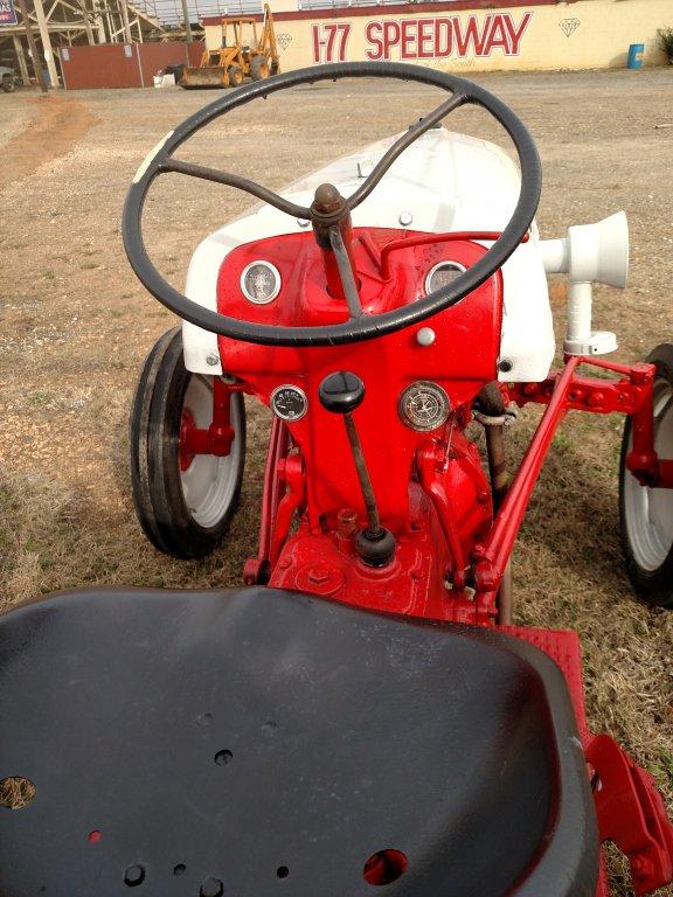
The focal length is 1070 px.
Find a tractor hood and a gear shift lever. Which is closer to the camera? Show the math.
Tractor hood: pixel (402, 204), depth ≈ 155.2 cm
Gear shift lever: pixel (346, 403), depth ≈ 128.9 cm
Compare the depths: 128.9 < 155.2
Closer to the camera: gear shift lever
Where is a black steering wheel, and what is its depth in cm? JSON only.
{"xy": [368, 185], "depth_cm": 137.1}
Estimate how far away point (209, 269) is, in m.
1.552
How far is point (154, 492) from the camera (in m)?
1.855
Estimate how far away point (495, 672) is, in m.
1.106
